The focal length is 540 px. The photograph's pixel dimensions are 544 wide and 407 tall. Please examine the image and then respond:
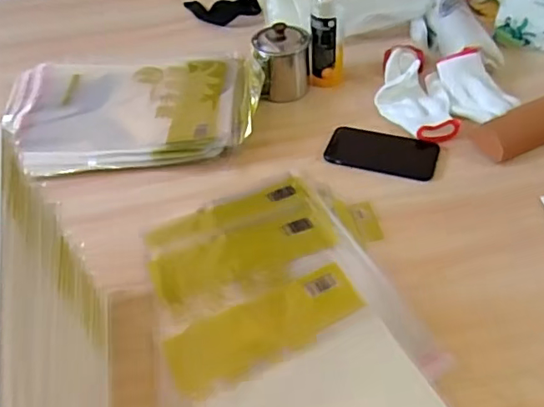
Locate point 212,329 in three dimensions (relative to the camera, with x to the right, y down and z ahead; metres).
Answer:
(-0.064, 0.135, 0.578)

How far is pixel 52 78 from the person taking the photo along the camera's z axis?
2.902 ft

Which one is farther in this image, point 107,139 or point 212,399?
point 107,139

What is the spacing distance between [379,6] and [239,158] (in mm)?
414

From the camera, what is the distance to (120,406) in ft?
1.68

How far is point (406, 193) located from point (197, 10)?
2.059 ft

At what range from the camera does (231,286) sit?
1.999ft

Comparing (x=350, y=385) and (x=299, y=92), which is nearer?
(x=350, y=385)

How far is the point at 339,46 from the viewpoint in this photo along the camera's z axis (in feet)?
2.75

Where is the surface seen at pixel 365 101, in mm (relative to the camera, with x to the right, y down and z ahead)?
(144, -158, 834)

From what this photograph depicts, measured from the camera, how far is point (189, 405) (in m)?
0.51

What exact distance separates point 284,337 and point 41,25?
85.6 centimetres

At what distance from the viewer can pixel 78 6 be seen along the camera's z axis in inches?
42.55

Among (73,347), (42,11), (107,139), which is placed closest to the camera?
(73,347)

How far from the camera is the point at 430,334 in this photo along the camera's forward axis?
559 mm

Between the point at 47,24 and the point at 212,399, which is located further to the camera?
the point at 47,24

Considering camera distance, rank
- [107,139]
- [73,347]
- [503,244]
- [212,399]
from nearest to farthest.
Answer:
[73,347]
[212,399]
[503,244]
[107,139]

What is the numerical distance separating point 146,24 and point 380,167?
0.62 meters

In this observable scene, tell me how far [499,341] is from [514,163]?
28.1cm

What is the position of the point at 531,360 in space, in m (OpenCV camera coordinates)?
(0.256, 0.155, 0.533)

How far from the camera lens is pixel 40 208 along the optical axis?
0.46 m

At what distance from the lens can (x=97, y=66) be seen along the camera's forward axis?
92.0cm

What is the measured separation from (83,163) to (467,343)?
53.4cm
